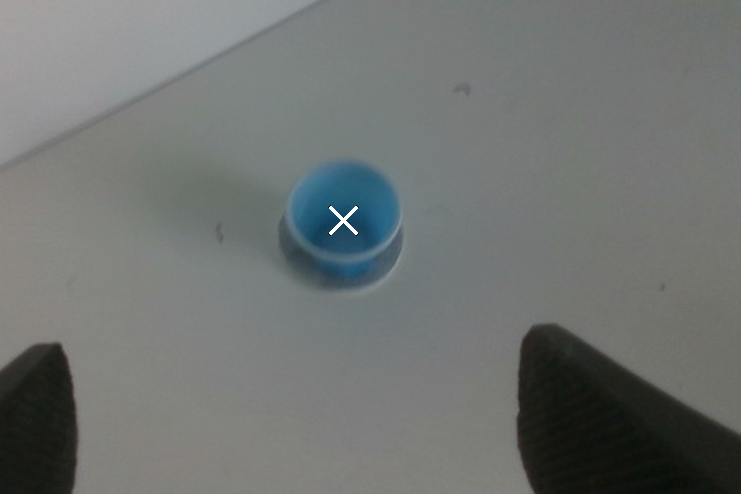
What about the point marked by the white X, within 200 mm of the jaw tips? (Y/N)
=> N
